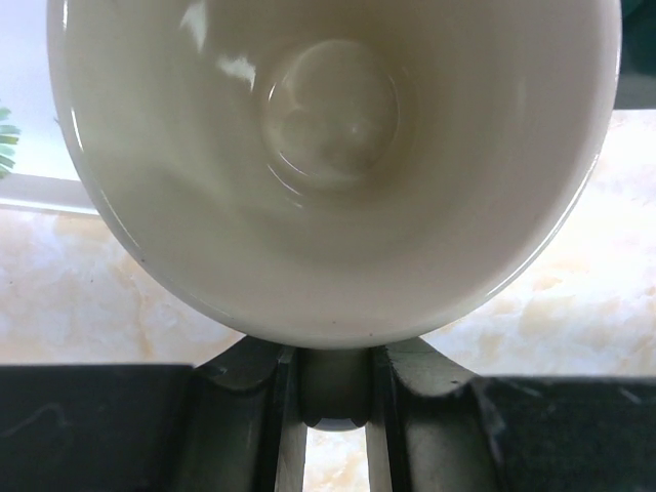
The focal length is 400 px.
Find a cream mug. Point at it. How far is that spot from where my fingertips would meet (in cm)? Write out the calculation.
Where the fingertips would meet: at (335, 298), depth ≈ 14.9 cm
Cream mug: at (333, 173), depth ≈ 17.0 cm
Forward = object depth - fingertip depth = 17.0 - 14.9 = 2.1 cm
Right of the fingertips ≈ -0.1 cm
Down from the fingertips ≈ -5.0 cm
Straight-line distance = √(forward² + right² + down²) = √(2.1² + (-0.1)² + (-5.0)²) = 5.4 cm
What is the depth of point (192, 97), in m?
0.113
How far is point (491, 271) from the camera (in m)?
0.080
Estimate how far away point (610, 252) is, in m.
0.249
